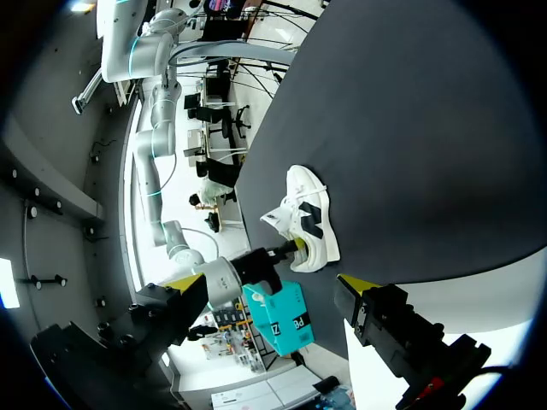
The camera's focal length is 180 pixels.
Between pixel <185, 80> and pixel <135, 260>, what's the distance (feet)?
15.8
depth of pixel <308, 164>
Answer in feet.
1.6
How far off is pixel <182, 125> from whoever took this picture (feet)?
12.3
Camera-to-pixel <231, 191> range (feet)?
9.1
